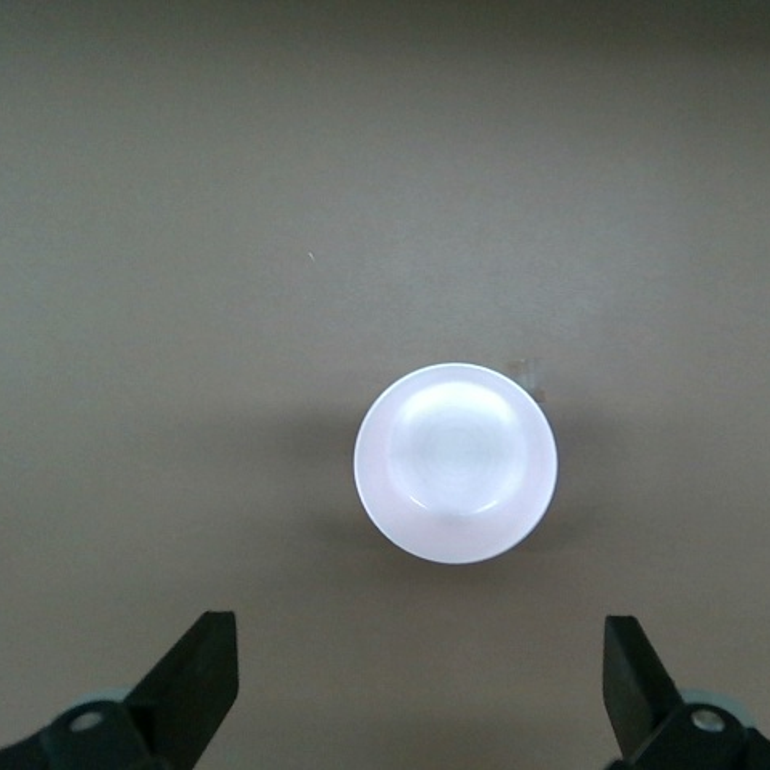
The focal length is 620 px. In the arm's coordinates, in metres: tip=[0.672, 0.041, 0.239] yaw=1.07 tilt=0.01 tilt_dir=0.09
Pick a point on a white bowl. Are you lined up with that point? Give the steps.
White bowl: pixel (454, 453)
Where the gripper would land: (445, 450)
Error right in the image ≈ 0.005 m
Error up in the image ≈ -0.002 m
Image right, in the arm's axes = (cos(yaw), sin(yaw)) = (cos(1.07), sin(1.07)) = (0.480, 0.877)
Image up, in the arm's axes = (-sin(yaw), cos(yaw)) = (-0.877, 0.480)
Move = error right · image right + error up · image up = 0.005 · (0.480, 0.877) + (-0.002) · (-0.877, 0.480) = (0.004, 0.003) m
Target = tip + move = (0.672, 0.041) + (0.004, 0.003) = (0.676, 0.044) m
Length of the move = √(0.004² + 0.003²) = 0.005 m
Lined up (within 0.02 m)? 0.005 < 0.02, so yes
